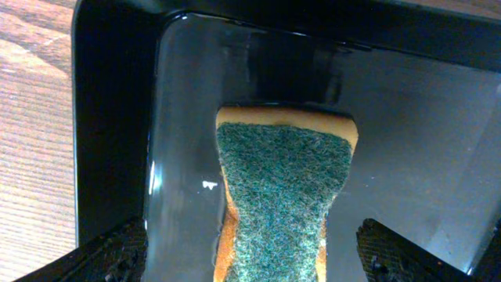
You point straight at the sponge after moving 13 millimeters right and 32 millimeters up.
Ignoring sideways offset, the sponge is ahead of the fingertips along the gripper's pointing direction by 7 millimeters.
